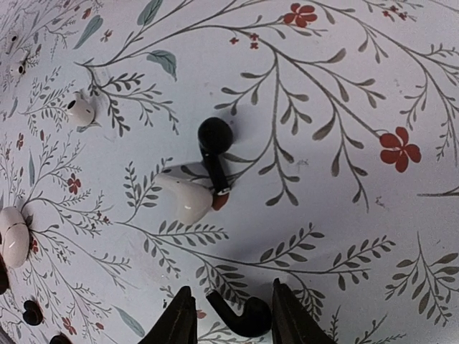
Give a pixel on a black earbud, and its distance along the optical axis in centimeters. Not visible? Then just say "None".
(x=244, y=318), 9.7cm
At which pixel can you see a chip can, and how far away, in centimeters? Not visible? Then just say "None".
None
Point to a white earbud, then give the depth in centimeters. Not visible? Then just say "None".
(x=186, y=199), 9.6cm
